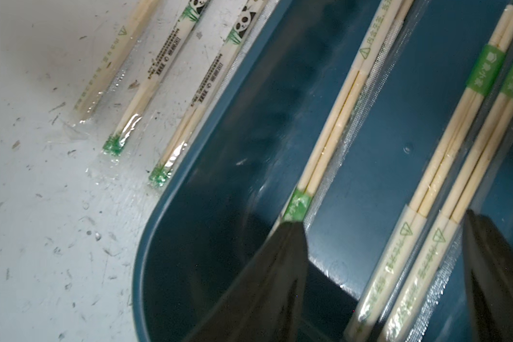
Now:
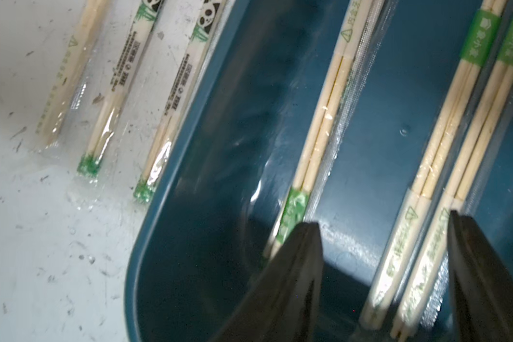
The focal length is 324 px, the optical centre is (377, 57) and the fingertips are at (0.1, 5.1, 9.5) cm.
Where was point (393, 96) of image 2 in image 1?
[400, 115]
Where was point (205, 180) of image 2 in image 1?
[220, 167]
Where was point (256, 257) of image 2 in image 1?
[252, 254]
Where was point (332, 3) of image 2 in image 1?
[355, 23]
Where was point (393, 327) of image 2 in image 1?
out of view
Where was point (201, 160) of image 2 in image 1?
[217, 151]
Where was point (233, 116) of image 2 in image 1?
[253, 113]
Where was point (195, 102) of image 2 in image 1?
[223, 97]
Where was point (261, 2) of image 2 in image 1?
[294, 15]
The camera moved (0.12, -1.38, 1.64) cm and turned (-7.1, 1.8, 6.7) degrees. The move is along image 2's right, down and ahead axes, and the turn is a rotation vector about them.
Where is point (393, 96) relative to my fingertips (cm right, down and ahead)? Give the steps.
Match in image 1: (400, 115)
Lens distortion: small, but non-square pixels can throw off triangulation
Depth ~ 17.7 cm
Right of the camera = (x - centre x) * depth / focal length = (393 - 377) * 17.7 / 324 = 0.9 cm
Down from the camera = (y - centre y) * depth / focal length = (96 - 57) * 17.7 / 324 = 2.1 cm
Offset = (right, down, depth) - fingertips = (0.9, 2.1, 17.7) - (0.1, 5.1, 9.5) = (0.8, -3.0, 8.2) cm
Between the fingers? no
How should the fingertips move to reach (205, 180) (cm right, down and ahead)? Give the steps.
Match in image 1: (220, 167)
Lens distortion: small
With the camera's turn undone = (220, 167) rotated by (7.1, -1.8, -6.7) degrees = (225, 143)
Disparity in y = 143 - 180 = -37 px
Pixels from centre = 143 - 57 = 86 px
Depth = (focal length * move down - pixels from centre * move ahead) / disparity = (324 * (-1.38) - 86 * 1.64) / (-37) = (-447.12 - 141.04) / (-37) = -588.16 / (-37) = 15.9 cm
Right of the camera ~ -8.5 cm
Down from the camera ~ 5.7 cm
Offset = (right, down, depth) - fingertips = (-8.5, 5.7, 15.9) - (0.1, 5.1, 9.5) = (-8.6, 0.6, 6.4) cm
Between the fingers? no
